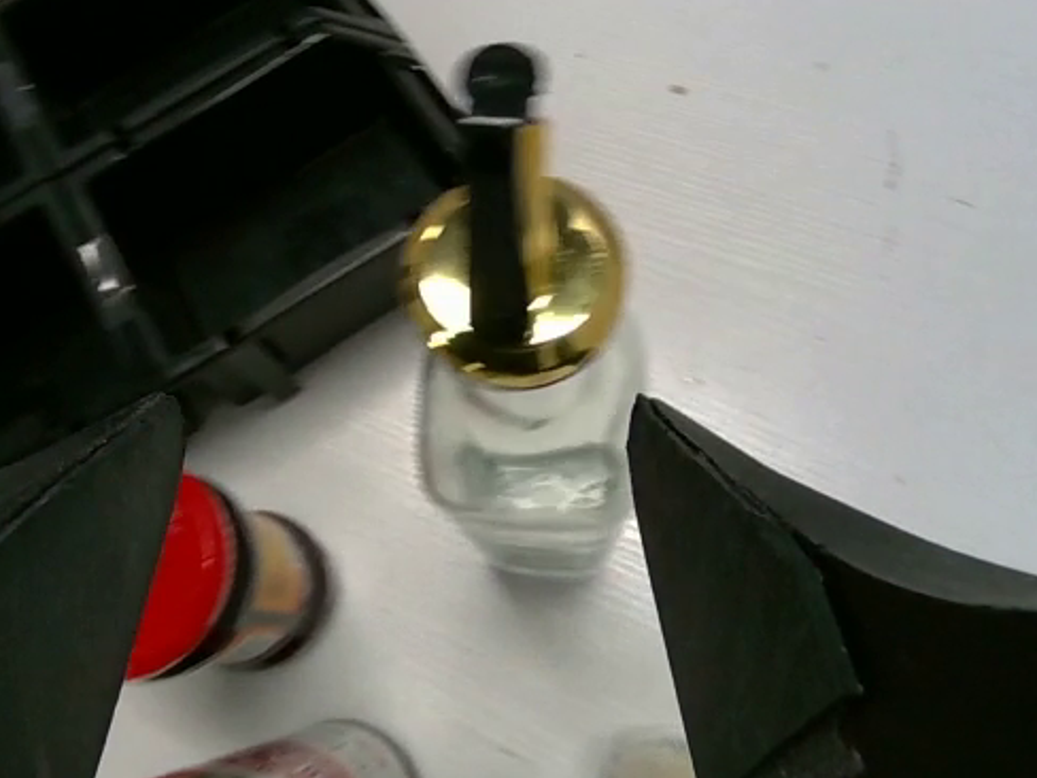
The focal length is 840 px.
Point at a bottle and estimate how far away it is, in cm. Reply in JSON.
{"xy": [515, 260], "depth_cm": 11.0}
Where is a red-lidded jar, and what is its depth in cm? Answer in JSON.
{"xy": [241, 587], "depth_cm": 25.9}
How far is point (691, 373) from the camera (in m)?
0.380
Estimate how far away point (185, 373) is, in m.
0.335
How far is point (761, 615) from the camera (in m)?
0.091
